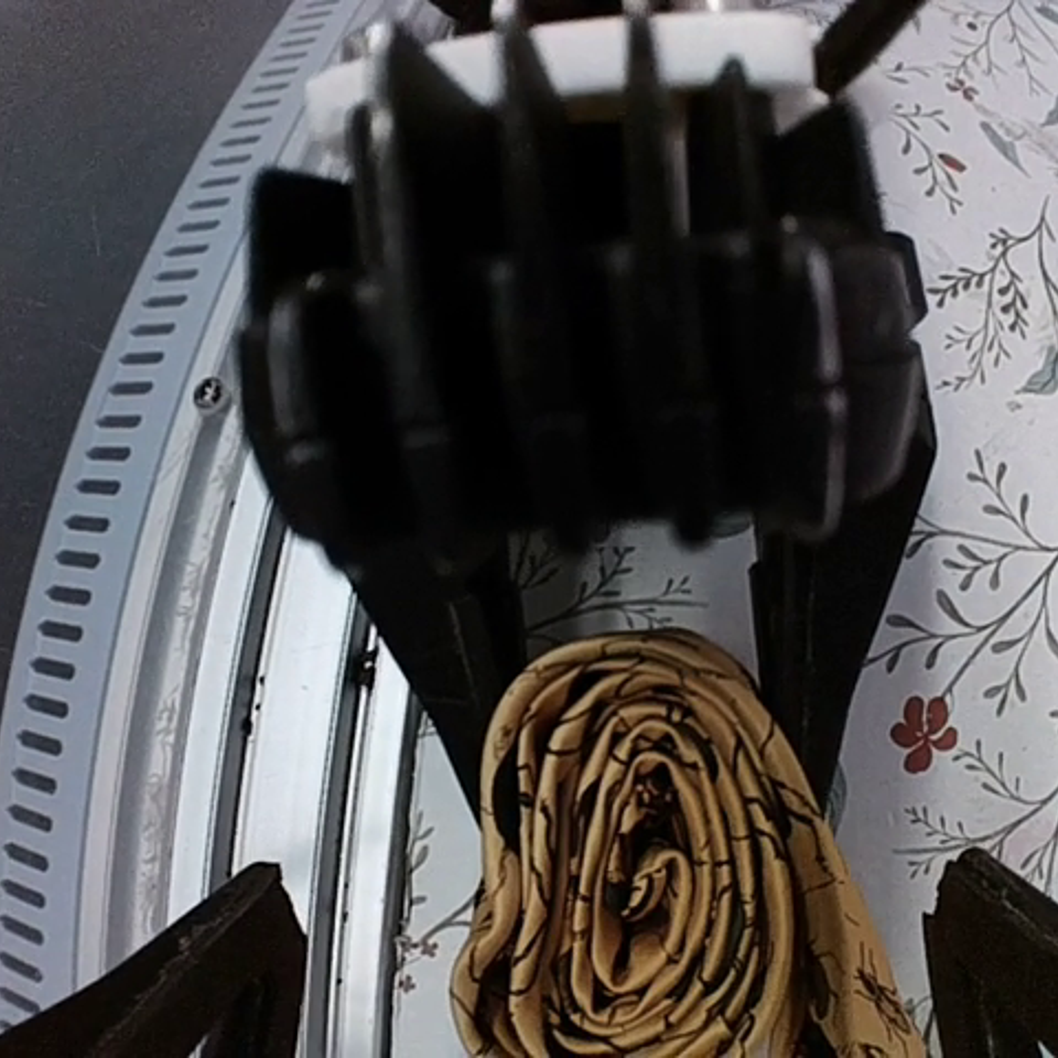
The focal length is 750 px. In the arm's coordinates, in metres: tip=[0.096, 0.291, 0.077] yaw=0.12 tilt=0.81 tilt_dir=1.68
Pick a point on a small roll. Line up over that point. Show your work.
Small roll: at (671, 904)
Going straight down, the gripper lands at: (616, 892)
Error right in the image: about 0.009 m
Error up in the image: about -0.003 m
Image right, in the arm's axes = (cos(yaw), sin(yaw)) = (cos(0.12), sin(0.12)) = (0.993, 0.120)
Image up, in the arm's axes = (-sin(yaw), cos(yaw)) = (-0.120, 0.993)
Move = error right * image right + error up * image up = 0.009 * (0.993, 0.120) + (-0.003) * (-0.120, 0.993) = (0.009, -0.002) m
New position = tip + move = (0.096, 0.291) + (0.009, -0.002) = (0.105, 0.289) m
Length of the move = sqrt(0.009^2 + (-0.002)^2) = 0.009 m
Lined up to begin with (within 0.02 m)? 0.009 < 0.02, so yes
